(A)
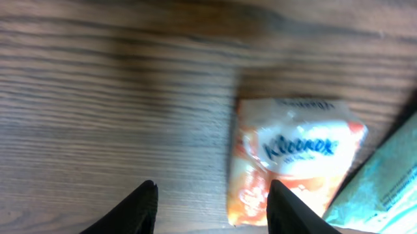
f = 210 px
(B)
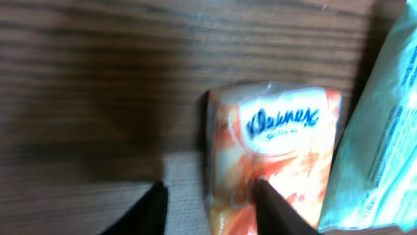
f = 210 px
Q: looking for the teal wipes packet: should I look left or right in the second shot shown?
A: Right
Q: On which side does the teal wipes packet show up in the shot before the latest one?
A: Right
